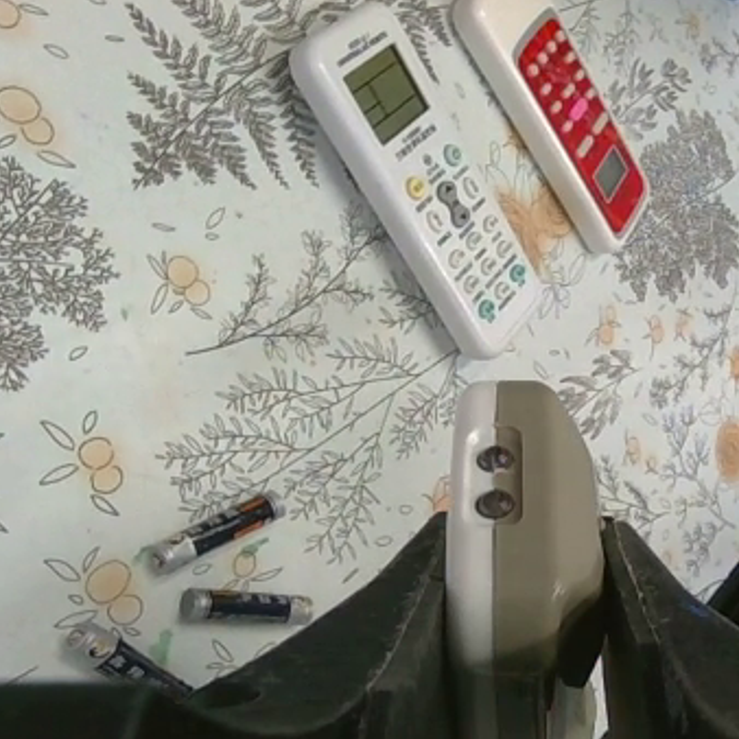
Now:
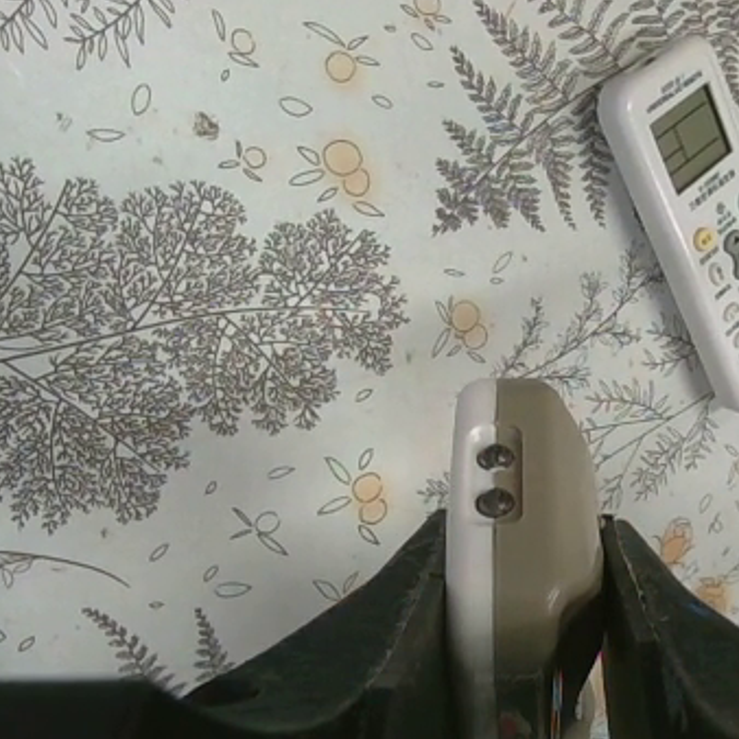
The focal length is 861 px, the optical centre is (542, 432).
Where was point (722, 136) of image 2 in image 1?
[417, 94]
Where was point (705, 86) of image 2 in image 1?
[392, 46]
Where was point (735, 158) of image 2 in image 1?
[434, 115]
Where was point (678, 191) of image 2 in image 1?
[383, 142]
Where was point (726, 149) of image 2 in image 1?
[424, 106]
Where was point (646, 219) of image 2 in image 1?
[356, 173]
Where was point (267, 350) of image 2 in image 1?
out of view
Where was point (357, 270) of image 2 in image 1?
[51, 221]
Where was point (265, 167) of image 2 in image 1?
out of view
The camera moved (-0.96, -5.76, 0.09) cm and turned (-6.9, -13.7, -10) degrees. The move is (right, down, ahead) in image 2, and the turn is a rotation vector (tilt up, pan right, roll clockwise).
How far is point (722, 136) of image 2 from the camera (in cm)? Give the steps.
Same point in image 1: (417, 94)
Lens distortion: small
Corrected for the turn = (417, 94) rotated by (6.9, 13.7, 10) degrees = (696, -33)
Disparity in y = -33 - 136 = -169 px
Pixels from centre = -33 - 432 = -465 px
Depth = (focal length * move down - pixels from centre * move ahead) / disparity = (861 * (-5.76) - (-465) * 0.09) / (-169) = (-4959.36 - (-41.85)) / (-169) = -4917.51 / (-169) = 29.1 cm
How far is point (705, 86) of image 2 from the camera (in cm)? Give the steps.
Same point in image 1: (392, 46)
Lens distortion: small
Corrected for the turn = (392, 46) rotated by (6.9, 13.7, 10) degrees = (679, -88)
Disparity in y = -88 - 86 = -174 px
Pixels from centre = -88 - 432 = -520 px
Depth = (focal length * move down - pixels from centre * move ahead) / disparity = (861 * (-5.76) - (-520) * 0.09) / (-174) = (-4959.36 - (-46.8)) / (-174) = -4912.56 / (-174) = 28.2 cm
